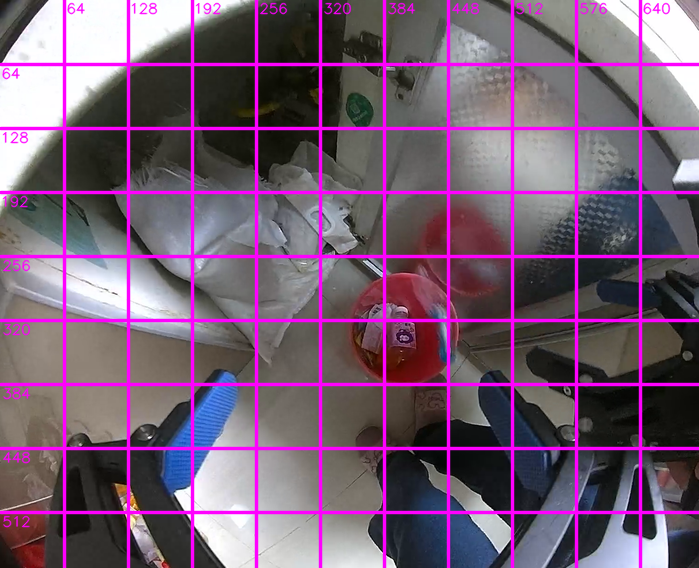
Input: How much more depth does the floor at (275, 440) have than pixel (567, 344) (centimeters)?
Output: 29.9
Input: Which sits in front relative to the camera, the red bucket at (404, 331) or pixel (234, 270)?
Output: pixel (234, 270)
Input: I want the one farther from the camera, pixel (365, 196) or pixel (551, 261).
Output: pixel (365, 196)
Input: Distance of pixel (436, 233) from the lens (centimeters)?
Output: 46.3
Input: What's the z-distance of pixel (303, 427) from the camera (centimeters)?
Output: 68.5
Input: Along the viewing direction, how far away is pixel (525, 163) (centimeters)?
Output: 23.3
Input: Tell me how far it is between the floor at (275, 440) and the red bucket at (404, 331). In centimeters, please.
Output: 45.2
